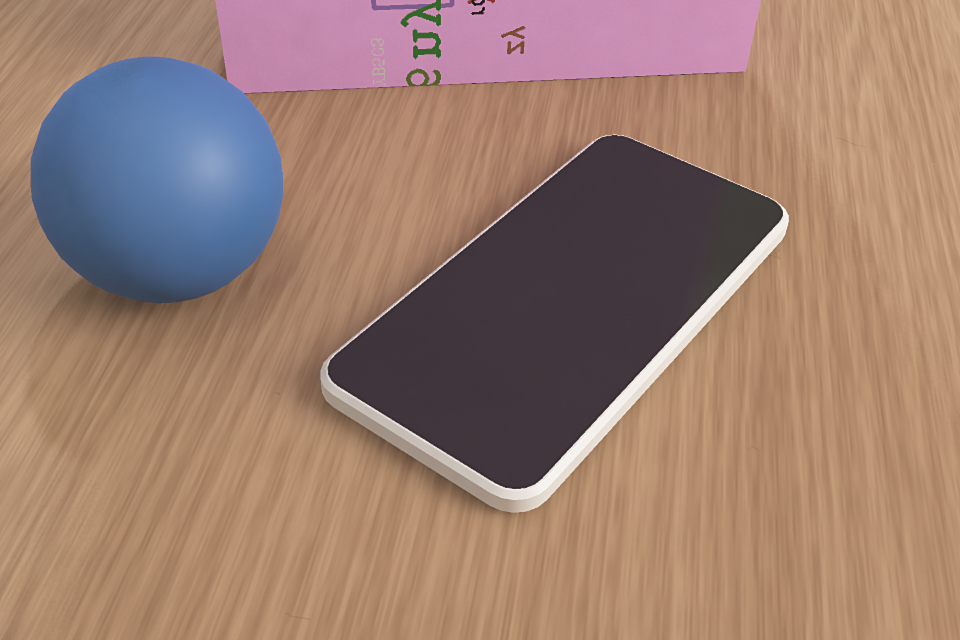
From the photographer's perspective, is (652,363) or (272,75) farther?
(272,75)

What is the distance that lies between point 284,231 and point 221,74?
0.095 meters

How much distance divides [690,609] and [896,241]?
0.155 metres

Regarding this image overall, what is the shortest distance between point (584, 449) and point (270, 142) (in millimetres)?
117

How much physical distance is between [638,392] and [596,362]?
0.014m

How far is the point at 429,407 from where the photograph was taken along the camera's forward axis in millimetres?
289

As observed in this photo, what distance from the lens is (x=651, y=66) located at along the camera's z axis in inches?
16.40

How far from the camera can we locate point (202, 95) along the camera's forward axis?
29.1 centimetres

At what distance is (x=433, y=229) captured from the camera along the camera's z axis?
0.353 metres

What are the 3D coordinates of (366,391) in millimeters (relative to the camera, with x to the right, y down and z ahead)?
(-29, 18, 292)

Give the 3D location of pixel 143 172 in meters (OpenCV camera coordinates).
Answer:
(-0.083, -0.036, 0.280)

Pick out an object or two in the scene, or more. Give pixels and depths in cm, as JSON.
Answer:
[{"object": "phone", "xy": [553, 319], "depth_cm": 31.3}]

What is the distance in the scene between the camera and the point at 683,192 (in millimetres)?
356

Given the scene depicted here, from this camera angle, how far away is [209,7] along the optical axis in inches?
17.69

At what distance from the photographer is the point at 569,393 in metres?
0.294

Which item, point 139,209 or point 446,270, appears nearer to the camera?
point 139,209

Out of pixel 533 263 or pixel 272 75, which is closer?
pixel 533 263

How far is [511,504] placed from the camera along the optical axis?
0.272 m
